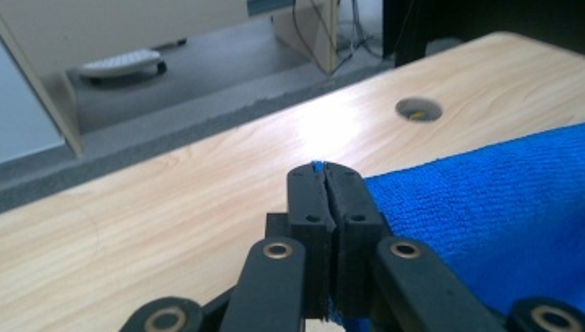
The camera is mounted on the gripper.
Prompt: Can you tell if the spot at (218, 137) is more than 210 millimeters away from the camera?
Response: yep

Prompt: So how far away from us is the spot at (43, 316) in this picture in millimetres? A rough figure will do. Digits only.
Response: 231

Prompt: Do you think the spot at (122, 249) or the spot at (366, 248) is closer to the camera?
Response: spot at (366, 248)

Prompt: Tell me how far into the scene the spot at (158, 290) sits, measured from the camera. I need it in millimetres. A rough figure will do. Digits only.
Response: 241

